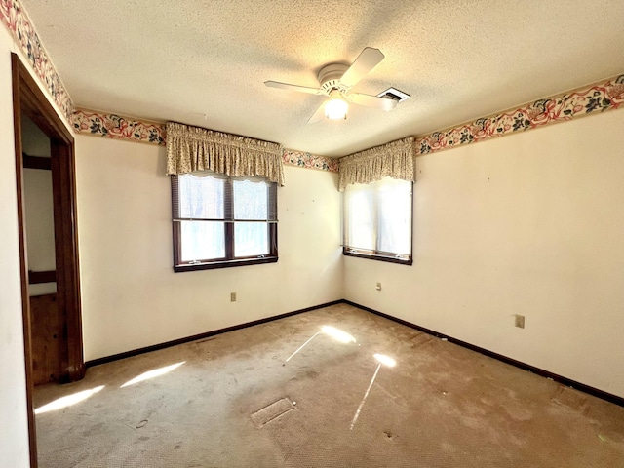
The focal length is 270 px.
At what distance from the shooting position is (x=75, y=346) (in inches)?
90.4

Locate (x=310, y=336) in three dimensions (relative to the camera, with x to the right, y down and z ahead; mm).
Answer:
(-17, 1221, 3176)

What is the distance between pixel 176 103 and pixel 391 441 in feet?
9.97

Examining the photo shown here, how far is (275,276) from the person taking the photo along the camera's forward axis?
3.69 metres

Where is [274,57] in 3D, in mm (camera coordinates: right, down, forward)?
(-236, -1113, 1682)

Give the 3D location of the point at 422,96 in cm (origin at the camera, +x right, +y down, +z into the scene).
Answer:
(92, -114, 221)

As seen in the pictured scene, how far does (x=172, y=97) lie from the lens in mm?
2225

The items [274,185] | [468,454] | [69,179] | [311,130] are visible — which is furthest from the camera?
[274,185]

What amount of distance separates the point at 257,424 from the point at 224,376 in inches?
27.2

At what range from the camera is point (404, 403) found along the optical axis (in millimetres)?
2002

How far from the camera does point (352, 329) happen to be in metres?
3.40

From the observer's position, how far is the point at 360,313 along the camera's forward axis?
3965 millimetres

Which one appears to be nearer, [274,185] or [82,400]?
[82,400]

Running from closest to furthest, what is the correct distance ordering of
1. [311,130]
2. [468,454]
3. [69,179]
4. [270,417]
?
[468,454] → [270,417] → [69,179] → [311,130]

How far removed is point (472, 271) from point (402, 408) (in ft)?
5.28

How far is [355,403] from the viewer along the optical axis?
201 centimetres

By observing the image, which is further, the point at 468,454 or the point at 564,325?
the point at 564,325

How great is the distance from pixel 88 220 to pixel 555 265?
416 cm

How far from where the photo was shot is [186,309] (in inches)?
119

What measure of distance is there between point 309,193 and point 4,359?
3351 millimetres

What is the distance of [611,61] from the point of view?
1747mm

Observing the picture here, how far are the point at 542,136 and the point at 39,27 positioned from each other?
3559mm

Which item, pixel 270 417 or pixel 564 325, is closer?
pixel 270 417
